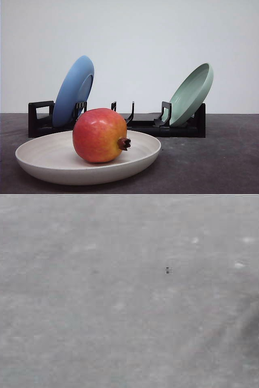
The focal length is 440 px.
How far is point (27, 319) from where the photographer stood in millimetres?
406

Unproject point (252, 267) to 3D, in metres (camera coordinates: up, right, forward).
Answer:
(0.026, 0.133, 0.468)

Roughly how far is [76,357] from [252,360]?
13.6 cm

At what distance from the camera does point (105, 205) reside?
0.682 meters

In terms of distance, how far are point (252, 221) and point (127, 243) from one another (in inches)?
7.06

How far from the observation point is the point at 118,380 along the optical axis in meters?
0.318

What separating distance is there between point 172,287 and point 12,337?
0.156 meters

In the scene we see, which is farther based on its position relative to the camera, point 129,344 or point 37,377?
point 129,344

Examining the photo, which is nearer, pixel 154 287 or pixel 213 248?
pixel 154 287

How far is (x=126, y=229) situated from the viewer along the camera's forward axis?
590mm

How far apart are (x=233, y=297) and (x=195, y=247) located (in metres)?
0.129

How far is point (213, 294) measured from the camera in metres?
0.422

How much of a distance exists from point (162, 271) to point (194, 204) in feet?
0.765

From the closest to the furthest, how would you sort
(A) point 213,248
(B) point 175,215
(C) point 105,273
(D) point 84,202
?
1. (C) point 105,273
2. (A) point 213,248
3. (B) point 175,215
4. (D) point 84,202

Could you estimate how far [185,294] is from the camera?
42.4 cm

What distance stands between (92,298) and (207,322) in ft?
0.386

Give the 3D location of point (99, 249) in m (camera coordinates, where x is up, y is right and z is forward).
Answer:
(0.049, -0.035, 0.537)

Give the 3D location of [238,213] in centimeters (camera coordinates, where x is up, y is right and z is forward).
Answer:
(11.1, 15.4, 62.3)

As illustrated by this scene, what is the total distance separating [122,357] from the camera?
343mm

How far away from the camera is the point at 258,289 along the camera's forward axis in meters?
0.422

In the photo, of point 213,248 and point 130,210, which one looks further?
point 130,210

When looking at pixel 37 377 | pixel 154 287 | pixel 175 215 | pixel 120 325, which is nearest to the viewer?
pixel 37 377

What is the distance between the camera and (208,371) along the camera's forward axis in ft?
1.039
